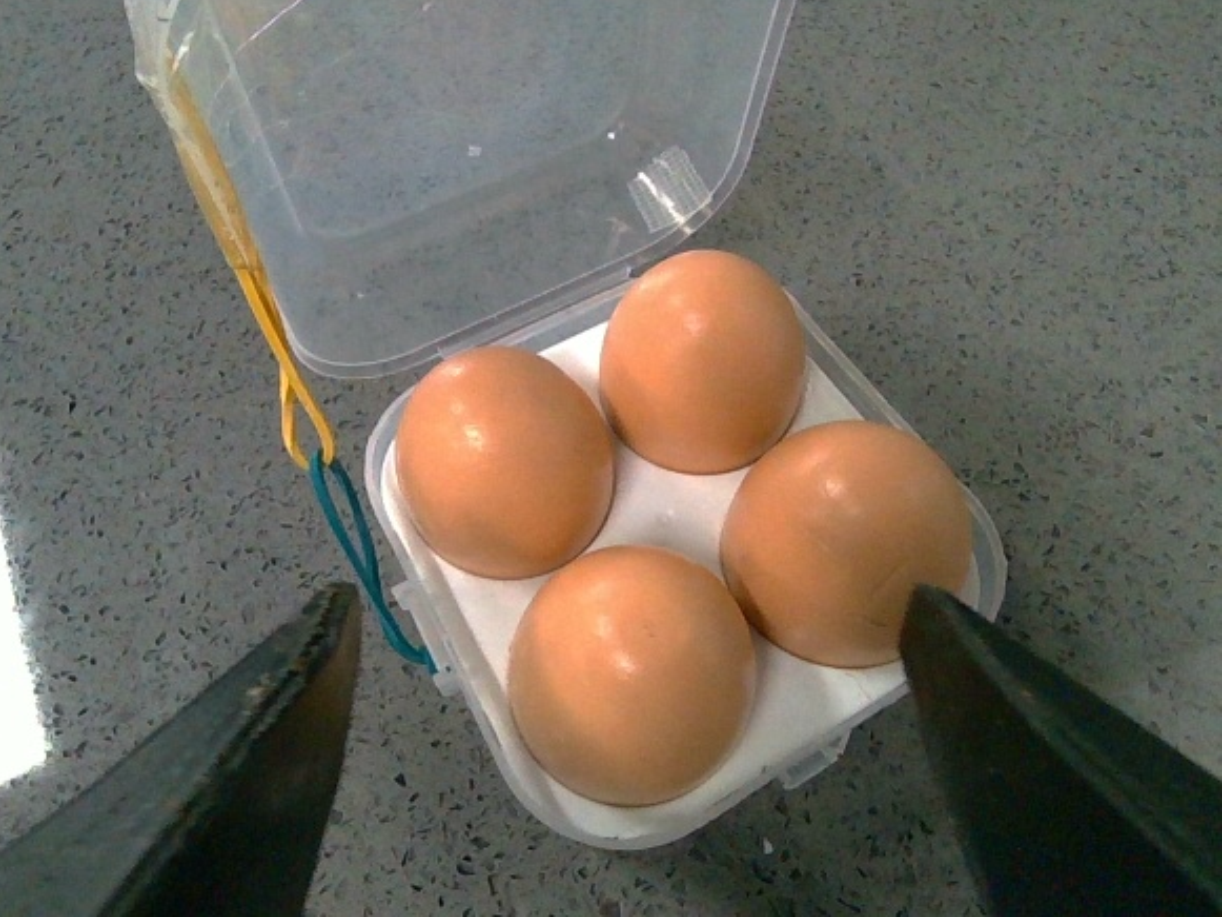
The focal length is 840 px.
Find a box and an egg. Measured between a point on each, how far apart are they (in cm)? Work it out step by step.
Box: at (802, 739), depth ≈ 14.2 cm
Egg: at (632, 676), depth ≈ 12.7 cm
Offset across the image ≈ 3.4 cm
Depth offset = 14.2 - 12.7 = 1.5 cm
Total distance = √(offset across the image² + depth offset²) = √(3.4² + 1.5²) = 3.7 cm
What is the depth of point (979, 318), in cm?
22.7
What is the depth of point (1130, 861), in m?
0.066
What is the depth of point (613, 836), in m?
0.136
